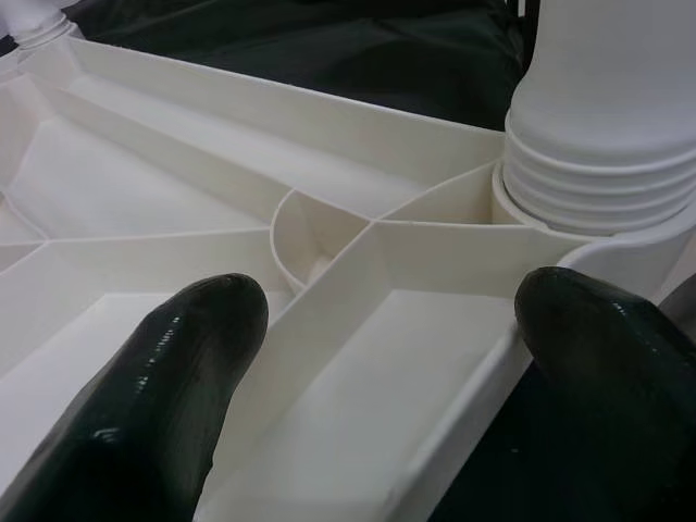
Ranking the spot at <412, 124> and the spot at <241, 344> by depth, the farther comes out as the spot at <412, 124>.
Straight-line distance, the spot at <33, 323> to the spot at <582, 297>: 18.9 cm.
The camera sees the spot at <315, 219> at a depth of 16.3 cm.
